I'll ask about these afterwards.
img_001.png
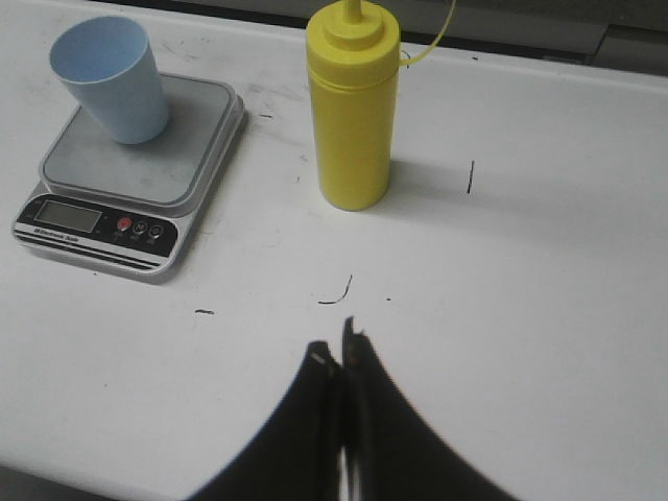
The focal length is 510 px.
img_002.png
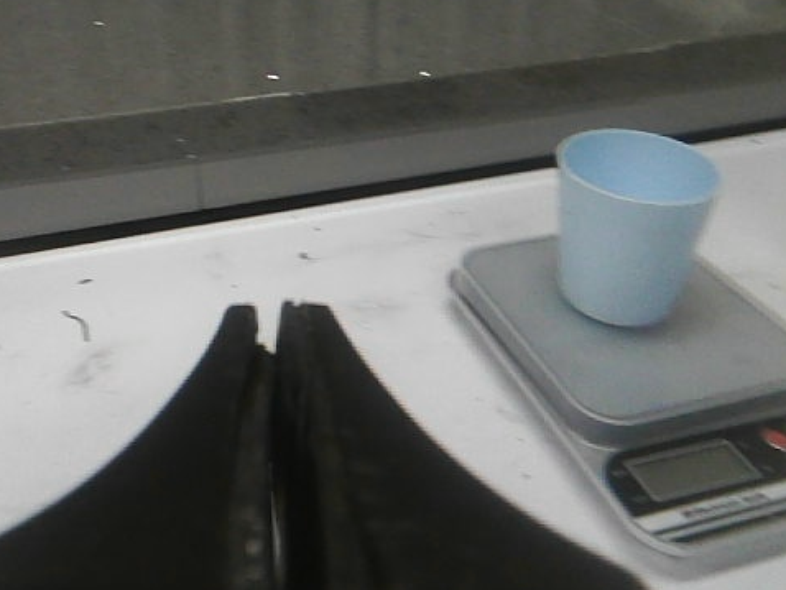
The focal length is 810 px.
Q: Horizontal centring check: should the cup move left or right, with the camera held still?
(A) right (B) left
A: B
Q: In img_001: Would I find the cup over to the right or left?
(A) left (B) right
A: A
